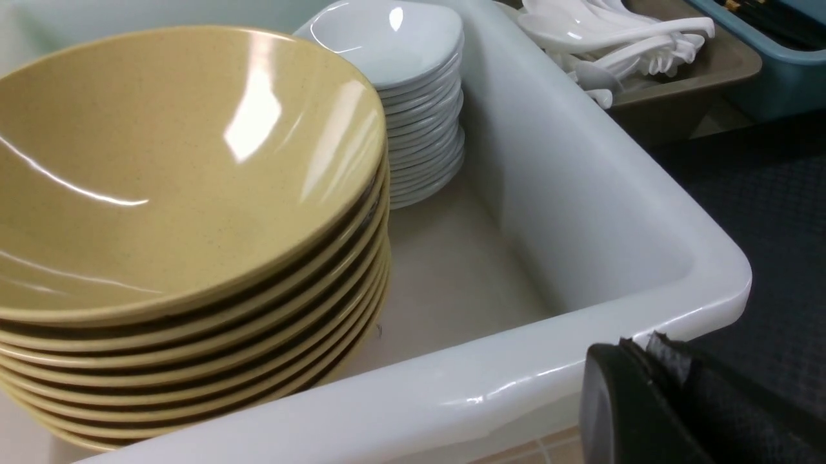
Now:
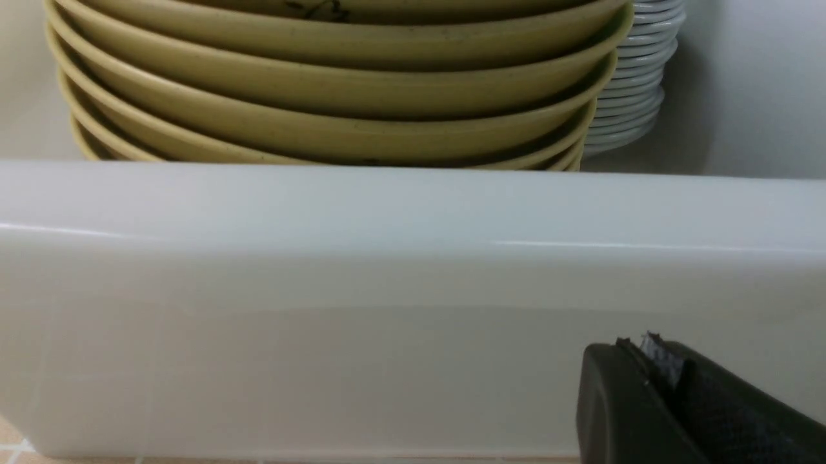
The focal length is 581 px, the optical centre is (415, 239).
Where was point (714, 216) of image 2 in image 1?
[428, 391]
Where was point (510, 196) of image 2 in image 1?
[307, 416]
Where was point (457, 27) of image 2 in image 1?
[248, 302]
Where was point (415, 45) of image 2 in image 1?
[224, 321]
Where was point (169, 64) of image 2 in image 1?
[59, 369]
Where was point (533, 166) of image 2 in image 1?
[341, 322]
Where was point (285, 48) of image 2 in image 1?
[137, 349]
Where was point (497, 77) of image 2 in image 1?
[288, 308]
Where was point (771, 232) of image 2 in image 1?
[460, 393]
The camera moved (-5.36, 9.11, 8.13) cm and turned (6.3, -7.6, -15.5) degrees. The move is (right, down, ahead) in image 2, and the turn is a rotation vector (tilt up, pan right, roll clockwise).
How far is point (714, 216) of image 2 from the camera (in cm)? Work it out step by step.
Match in image 1: (428, 391)
Lens distortion: small
Without the rotation = (428, 391) rotated by (-6.3, 7.6, 15.5) degrees = (455, 471)
Disparity in x = 455 − 714 = -259 px
Pixels from centre = 455 − 415 = 40 px
Depth = (focal length × move right − pixels from centre × move ahead) / disparity = (581 × (-5.36) − 40 × 8.13) / (-259) = (-3114.16 − 325.2) / (-259) = -3439.36 / (-259) = 13.3 cm
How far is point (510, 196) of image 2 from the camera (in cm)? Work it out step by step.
Match in image 1: (307, 416)
Lens distortion: small
Without the rotation = (307, 416) rotated by (-6.3, 7.6, 15.5) degrees = (329, 457)
Disparity in y = 457 − 196 = 261 px
Pixels from centre = 457 − 239 = 218 px
Depth = (focal length × move down − pixels from centre × move ahead) / disparity = (581 × 9.11 − 218 × 8.13) / 261 = (5292.91 − 1772.34) / 261 = 3520.57 / 261 = 13.5 cm
